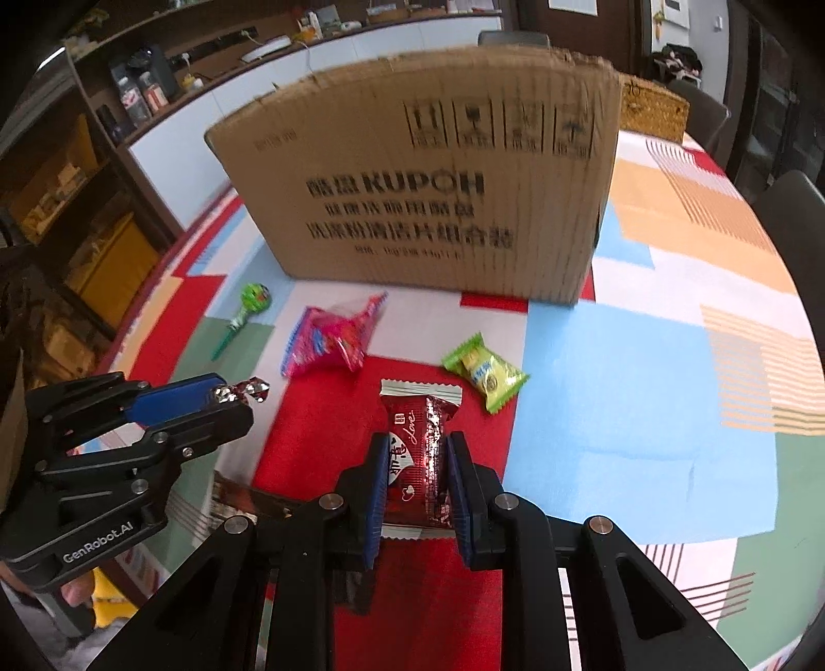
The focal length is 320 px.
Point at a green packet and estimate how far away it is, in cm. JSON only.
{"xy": [496, 378], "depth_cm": 16.9}
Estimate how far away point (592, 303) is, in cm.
19.4
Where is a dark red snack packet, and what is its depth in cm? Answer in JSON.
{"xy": [419, 409], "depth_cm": 11.3}
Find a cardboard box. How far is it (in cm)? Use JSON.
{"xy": [457, 169], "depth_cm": 13.0}
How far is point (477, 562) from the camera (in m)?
0.062
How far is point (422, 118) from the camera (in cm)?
11.1
